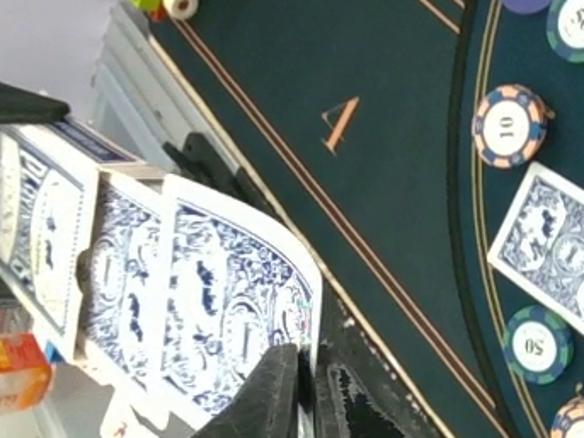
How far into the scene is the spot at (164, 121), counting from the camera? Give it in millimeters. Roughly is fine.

about 705mm

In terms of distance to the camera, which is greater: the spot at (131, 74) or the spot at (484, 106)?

the spot at (131, 74)

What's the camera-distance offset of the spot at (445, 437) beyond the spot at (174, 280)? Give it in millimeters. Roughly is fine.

about 258mm

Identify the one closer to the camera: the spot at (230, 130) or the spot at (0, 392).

the spot at (230, 130)

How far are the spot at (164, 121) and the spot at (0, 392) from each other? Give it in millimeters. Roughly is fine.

about 427mm

